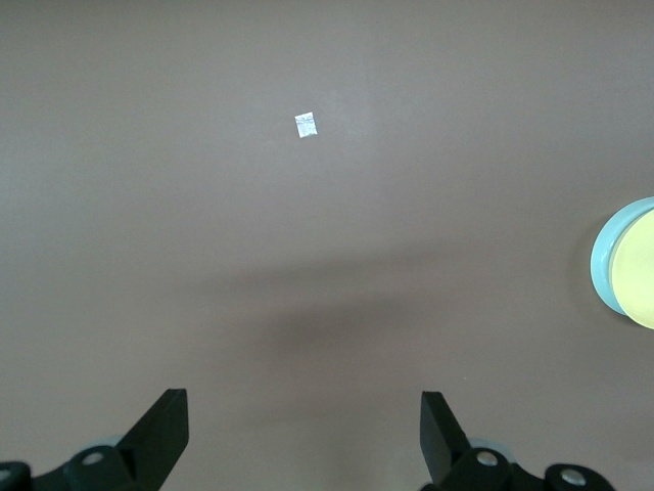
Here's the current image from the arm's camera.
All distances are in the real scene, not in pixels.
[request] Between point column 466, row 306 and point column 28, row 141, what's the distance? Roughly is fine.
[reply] 65 cm.
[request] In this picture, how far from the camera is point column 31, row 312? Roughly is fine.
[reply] 57 cm.
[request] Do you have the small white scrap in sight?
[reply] Yes.
